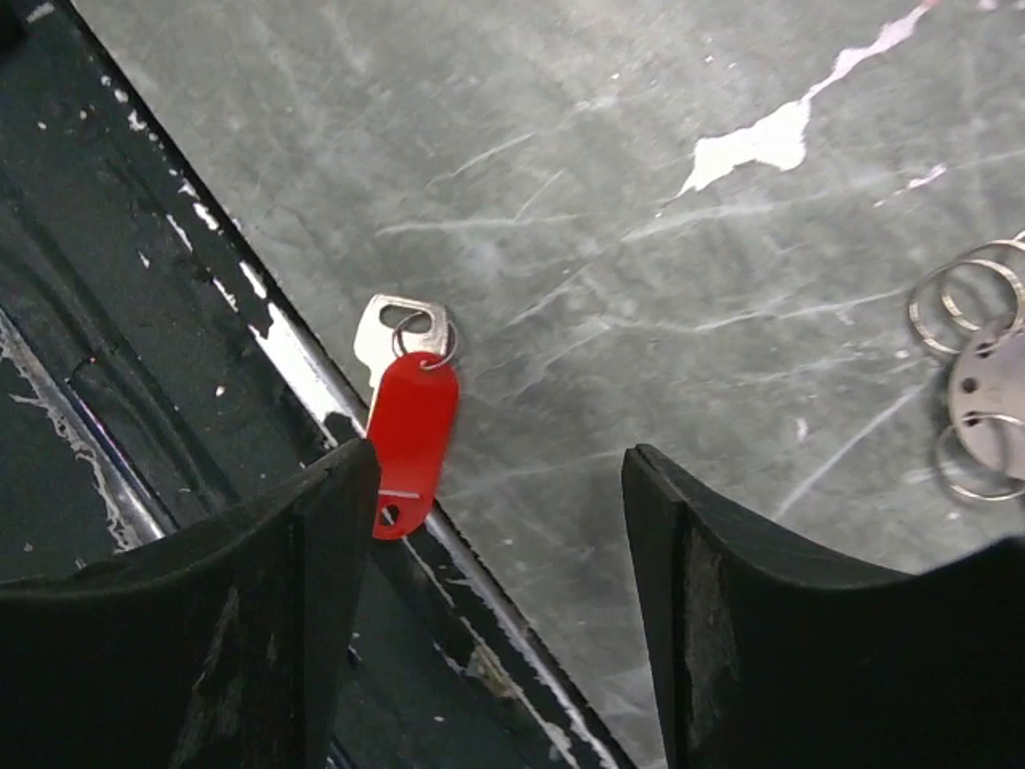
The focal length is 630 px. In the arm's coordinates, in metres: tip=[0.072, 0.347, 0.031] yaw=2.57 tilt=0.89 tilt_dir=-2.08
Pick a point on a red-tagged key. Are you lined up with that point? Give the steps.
Red-tagged key: pixel (412, 420)
Going straight down, the gripper lands at: (518, 444)
Gap right in the picture ~ -0.027 m
Gap up in the picture ~ 0.007 m
Picture right, in the arm's axes = (cos(yaw), sin(yaw)) = (cos(2.57), sin(2.57)) = (-0.841, 0.541)
Picture up, in the arm's axes = (-sin(yaw), cos(yaw)) = (-0.541, -0.841)
Move = gap right * picture right + gap up * picture up = -0.027 * (-0.841, 0.541) + 0.007 * (-0.541, -0.841) = (0.019, -0.020) m
Goal = tip + move = (0.072, 0.347) + (0.019, -0.020) = (0.091, 0.327) m
Length of the move = sqrt(0.019**2 + (-0.020)**2) = 0.028 m
Lined up (within 0.02 m)? 0.028 >= 0.02, so no
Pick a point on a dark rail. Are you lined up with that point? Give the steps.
Dark rail: pixel (144, 401)
Going straight down, the gripper lands at: (518, 444)
Gap right in the picture ~ -0.101 m
Gap up in the picture ~ 0.010 m
Picture right, in the arm's axes = (cos(yaw), sin(yaw)) = (cos(2.57), sin(2.57)) = (-0.841, 0.541)
Picture up, in the arm's axes = (-sin(yaw), cos(yaw)) = (-0.541, -0.841)
Move = gap right * picture right + gap up * picture up = -0.101 * (-0.841, 0.541) + 0.010 * (-0.541, -0.841) = (0.080, -0.063) m
Goal = tip + move = (0.072, 0.347) + (0.080, -0.063) = (0.152, 0.284) m
Length of the move = sqrt(0.080**2 + (-0.063)**2) = 0.102 m
Lined up (within 0.02 m)? 0.102 >= 0.02, so no
